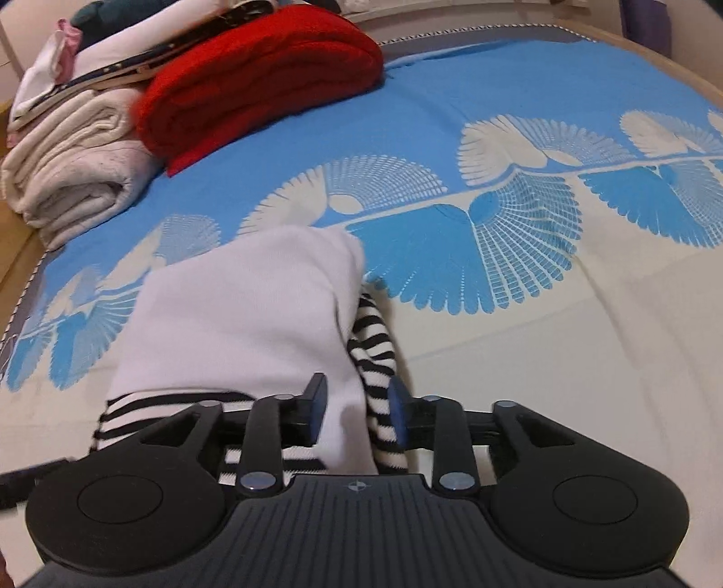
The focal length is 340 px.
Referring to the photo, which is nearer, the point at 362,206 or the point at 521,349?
the point at 521,349

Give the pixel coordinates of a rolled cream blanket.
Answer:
(77,167)

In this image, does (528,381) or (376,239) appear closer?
(528,381)

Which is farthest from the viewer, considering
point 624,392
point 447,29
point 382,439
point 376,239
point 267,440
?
point 447,29

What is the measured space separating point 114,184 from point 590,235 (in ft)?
3.087

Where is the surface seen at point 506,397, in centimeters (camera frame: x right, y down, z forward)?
(9.9, 6.2, 20.7)

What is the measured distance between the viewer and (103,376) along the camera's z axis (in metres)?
0.343

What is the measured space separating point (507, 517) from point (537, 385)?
7.35 inches

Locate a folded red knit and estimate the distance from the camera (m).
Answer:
[257, 86], 0.570 m

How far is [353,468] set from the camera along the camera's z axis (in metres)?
0.144

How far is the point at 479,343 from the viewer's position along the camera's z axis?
237 millimetres

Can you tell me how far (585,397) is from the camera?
18.6cm

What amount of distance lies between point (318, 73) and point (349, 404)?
66.8 cm

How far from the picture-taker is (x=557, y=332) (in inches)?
8.69

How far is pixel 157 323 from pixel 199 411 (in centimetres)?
15.6

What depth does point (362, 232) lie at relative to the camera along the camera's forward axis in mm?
352

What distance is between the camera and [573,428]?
178 mm

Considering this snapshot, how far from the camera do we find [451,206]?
0.334 meters

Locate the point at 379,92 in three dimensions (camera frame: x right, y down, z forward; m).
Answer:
(0.041, -0.437, 0.597)
